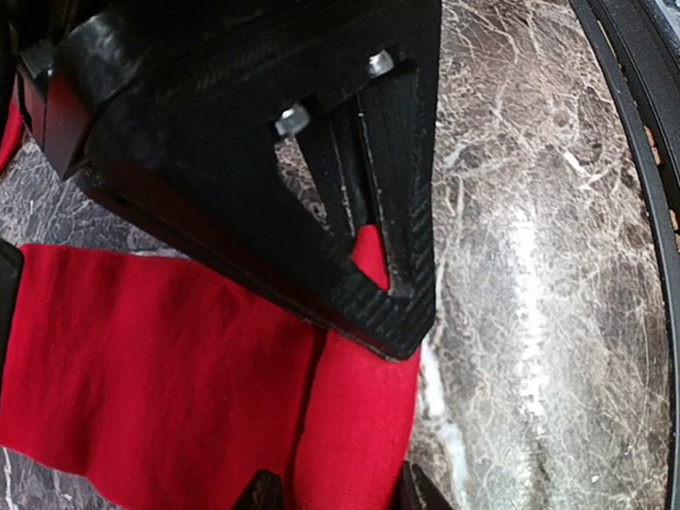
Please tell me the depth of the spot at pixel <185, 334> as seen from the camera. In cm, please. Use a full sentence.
In camera coordinates, the spot at pixel <185, 334> has a depth of 11.6 centimetres.
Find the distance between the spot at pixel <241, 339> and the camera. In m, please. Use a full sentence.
Along the camera's viewing axis, the spot at pixel <241, 339> is 0.112 metres out.
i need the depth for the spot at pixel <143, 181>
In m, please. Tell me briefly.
The spot at pixel <143, 181> sits 0.041 metres from the camera.
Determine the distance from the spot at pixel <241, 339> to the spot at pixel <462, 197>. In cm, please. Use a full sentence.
Measured in 3D, the distance from the spot at pixel <241, 339> to the spot at pixel <462, 197> is 7.9 centimetres.
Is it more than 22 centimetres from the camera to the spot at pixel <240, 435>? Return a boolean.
False
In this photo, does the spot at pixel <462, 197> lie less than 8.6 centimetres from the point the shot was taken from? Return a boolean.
False
